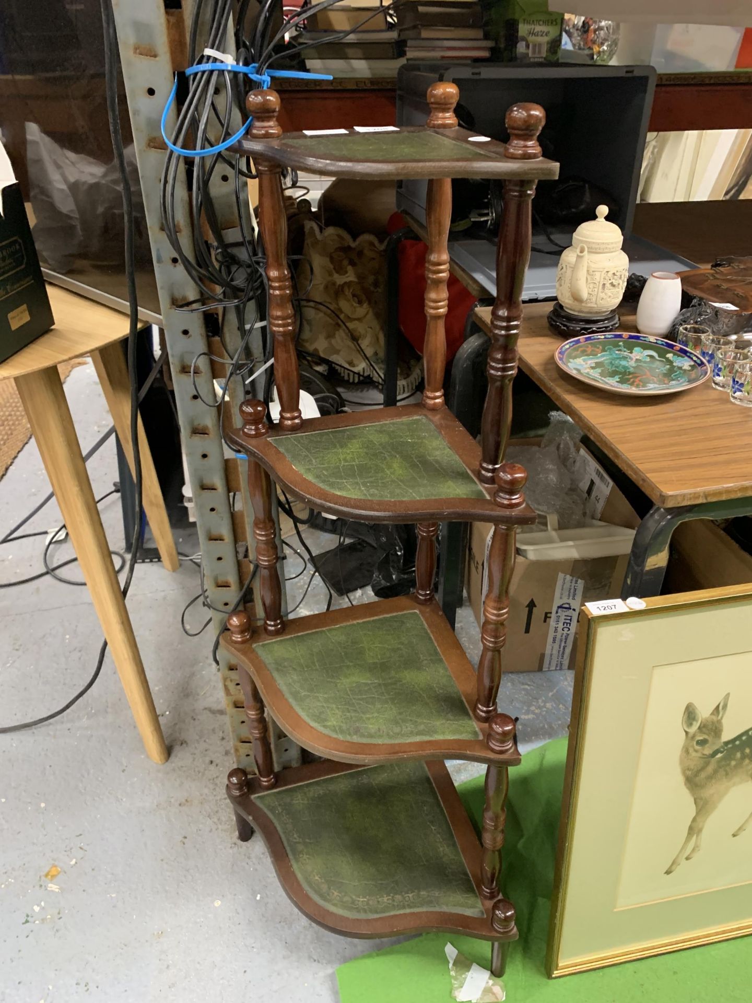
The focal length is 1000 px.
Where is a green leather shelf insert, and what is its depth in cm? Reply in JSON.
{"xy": [372, 842], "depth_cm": 157.9}
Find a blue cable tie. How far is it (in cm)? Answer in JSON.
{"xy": [234, 70], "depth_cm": 123.7}
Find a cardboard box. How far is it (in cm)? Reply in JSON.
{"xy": [551, 587], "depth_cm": 191.2}
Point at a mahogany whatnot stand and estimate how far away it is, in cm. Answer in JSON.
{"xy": [385, 648], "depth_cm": 151.5}
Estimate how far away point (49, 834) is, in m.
1.74
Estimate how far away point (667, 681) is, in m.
1.32
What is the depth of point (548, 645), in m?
2.00
